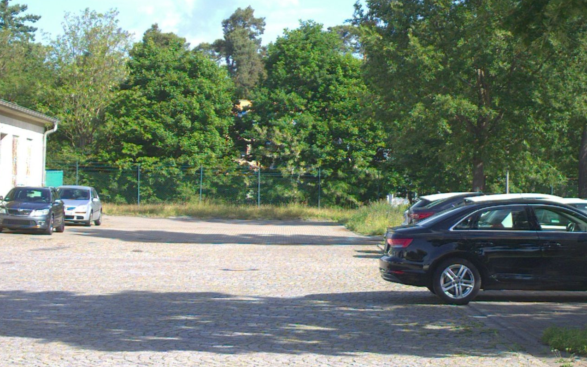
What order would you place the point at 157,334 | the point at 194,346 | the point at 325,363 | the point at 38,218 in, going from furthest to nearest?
the point at 38,218 → the point at 157,334 → the point at 194,346 → the point at 325,363

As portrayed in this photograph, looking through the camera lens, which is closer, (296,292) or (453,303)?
(453,303)

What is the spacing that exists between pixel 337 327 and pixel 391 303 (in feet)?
12.2

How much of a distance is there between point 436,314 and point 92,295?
6258 mm

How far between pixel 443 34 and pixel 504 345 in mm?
26960

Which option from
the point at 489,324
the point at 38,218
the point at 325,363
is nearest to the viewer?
the point at 325,363

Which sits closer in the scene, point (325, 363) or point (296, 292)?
point (325, 363)

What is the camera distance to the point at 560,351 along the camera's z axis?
49.7 ft

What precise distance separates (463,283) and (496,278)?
0.47m

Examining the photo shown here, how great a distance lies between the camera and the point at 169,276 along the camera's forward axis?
28088 mm

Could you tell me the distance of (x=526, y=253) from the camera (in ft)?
71.0

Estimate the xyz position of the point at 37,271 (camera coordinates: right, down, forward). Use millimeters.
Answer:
(-4751, 1617, 29286)

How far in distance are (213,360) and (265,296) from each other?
30.4 ft

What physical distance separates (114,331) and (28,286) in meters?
8.98

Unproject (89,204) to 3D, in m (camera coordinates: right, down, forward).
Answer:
(-7.46, 0.75, 57.71)

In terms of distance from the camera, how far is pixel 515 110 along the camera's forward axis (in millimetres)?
43728

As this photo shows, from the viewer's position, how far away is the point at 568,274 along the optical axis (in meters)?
21.7

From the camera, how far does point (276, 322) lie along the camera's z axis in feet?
61.3

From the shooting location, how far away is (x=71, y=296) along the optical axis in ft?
77.9

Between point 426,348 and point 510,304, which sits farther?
point 510,304

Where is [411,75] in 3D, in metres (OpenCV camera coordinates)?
(3.12, -2.81, 41.62)

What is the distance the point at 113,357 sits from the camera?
14383mm

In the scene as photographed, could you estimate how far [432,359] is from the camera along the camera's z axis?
14612mm
